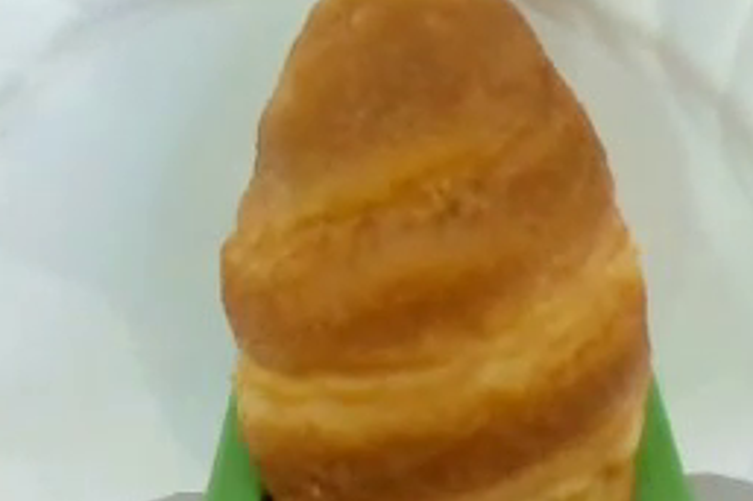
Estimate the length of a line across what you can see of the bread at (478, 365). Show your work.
Real size: about 4.6 cm
Endpoints: (235, 389), (646, 349)
Size in the image = sqrt((646 - 235)^2 + (389 - 349)^2) = 413 px
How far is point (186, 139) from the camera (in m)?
0.139
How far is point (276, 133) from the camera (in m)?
0.112
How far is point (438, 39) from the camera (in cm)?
10.7
